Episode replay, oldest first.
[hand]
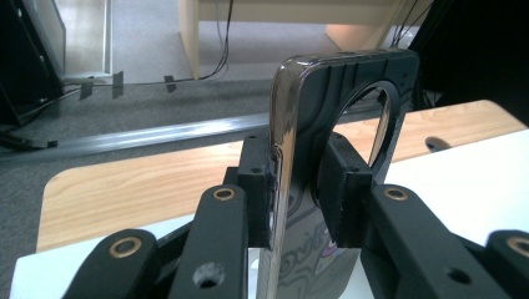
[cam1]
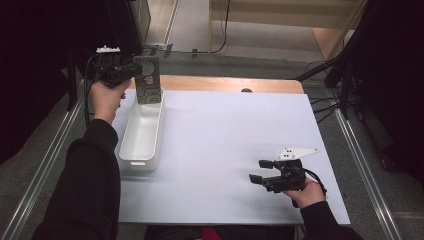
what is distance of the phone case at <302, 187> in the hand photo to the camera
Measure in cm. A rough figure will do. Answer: 9
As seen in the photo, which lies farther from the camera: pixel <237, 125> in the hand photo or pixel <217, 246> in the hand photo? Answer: pixel <237, 125> in the hand photo
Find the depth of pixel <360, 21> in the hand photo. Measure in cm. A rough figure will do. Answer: 158
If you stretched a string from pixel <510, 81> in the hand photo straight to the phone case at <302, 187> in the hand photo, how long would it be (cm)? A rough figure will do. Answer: 144
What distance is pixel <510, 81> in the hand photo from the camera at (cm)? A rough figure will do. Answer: 109
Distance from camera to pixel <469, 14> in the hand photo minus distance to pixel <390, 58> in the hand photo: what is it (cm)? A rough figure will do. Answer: 107
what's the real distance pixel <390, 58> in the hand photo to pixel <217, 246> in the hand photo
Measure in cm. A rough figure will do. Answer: 8
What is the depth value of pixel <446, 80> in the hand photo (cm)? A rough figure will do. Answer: 139
